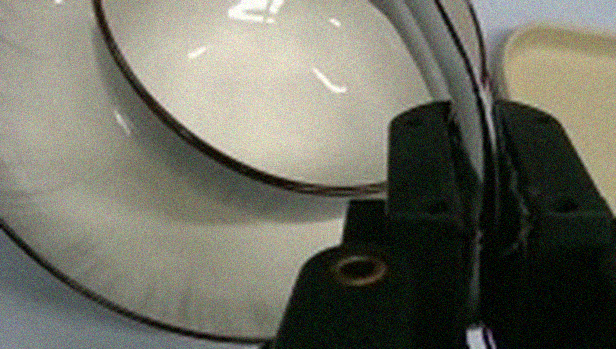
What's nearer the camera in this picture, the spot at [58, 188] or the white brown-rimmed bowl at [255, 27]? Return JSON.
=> {"value": "spot at [58, 188]"}
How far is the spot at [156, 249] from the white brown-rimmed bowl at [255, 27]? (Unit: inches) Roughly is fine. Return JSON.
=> {"value_in": 3}
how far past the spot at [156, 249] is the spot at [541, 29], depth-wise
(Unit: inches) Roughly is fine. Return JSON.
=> {"value_in": 4}
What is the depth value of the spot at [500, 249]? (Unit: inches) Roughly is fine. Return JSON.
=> {"value_in": 3}
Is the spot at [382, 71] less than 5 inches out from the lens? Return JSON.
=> {"value": false}
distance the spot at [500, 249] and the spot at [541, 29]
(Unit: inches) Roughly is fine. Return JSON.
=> {"value_in": 10}
